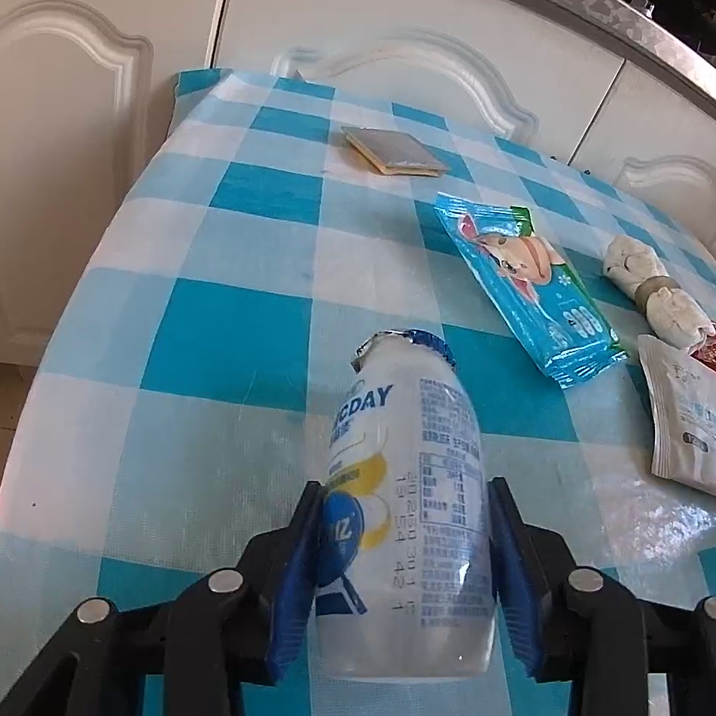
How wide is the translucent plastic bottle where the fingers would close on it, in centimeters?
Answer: ~3.6 cm
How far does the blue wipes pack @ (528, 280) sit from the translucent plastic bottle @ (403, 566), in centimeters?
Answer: ~17.9 cm
